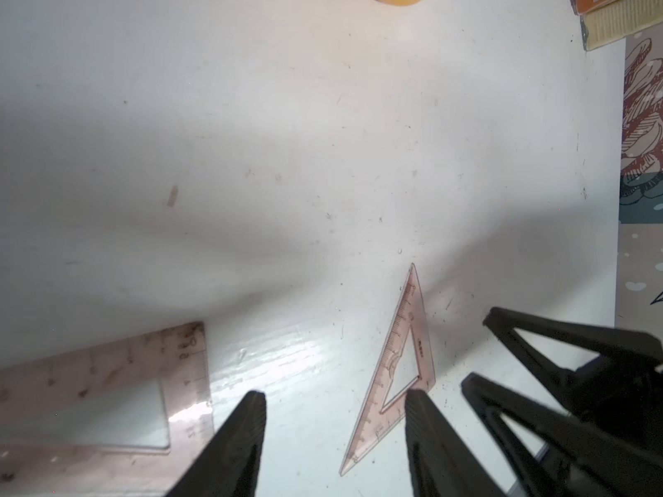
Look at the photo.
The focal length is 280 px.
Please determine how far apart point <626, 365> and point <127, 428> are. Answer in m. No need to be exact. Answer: Close to 0.23 m.
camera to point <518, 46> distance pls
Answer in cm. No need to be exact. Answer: Looks like 25 cm.
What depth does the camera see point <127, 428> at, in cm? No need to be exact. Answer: That's 10 cm.
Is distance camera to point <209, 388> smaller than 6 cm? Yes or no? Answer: no
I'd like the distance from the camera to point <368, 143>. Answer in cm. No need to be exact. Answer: Estimated at 16 cm.
